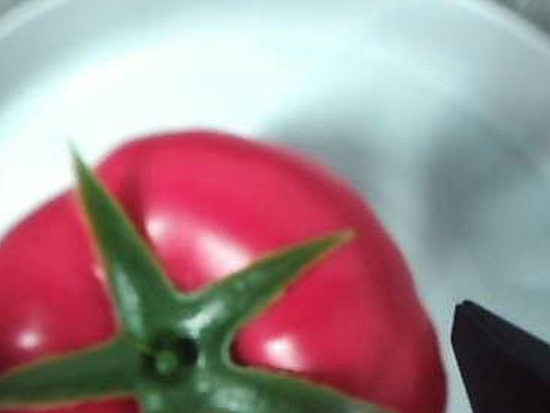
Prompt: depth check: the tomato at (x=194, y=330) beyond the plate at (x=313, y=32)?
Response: No

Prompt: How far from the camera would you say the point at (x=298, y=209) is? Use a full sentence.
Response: The range from the camera to the point at (x=298, y=209) is 3.6 in.

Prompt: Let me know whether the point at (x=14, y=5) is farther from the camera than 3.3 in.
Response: Yes

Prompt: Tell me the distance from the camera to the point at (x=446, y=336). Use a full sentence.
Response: The distance between the lens and the point at (x=446, y=336) is 5.8 in.

